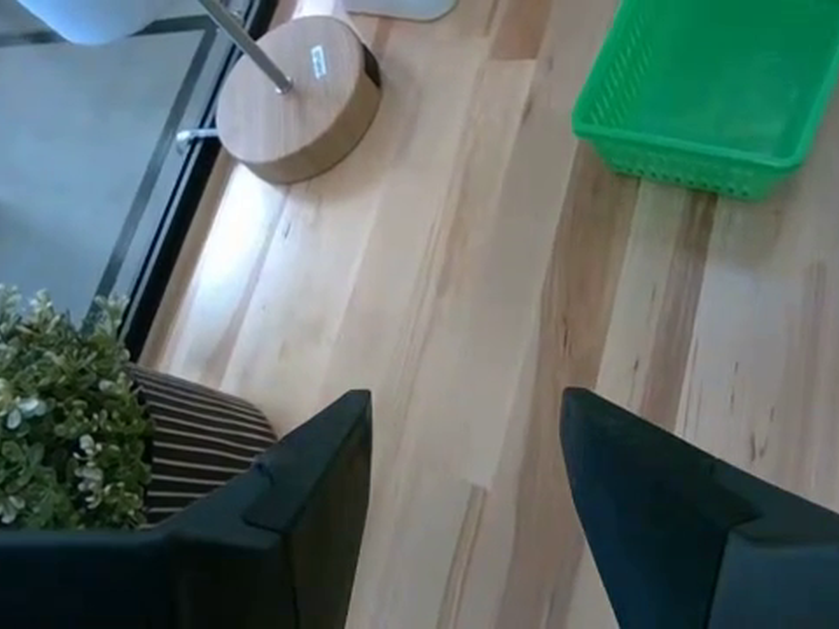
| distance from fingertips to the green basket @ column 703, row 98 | 33.1 cm |
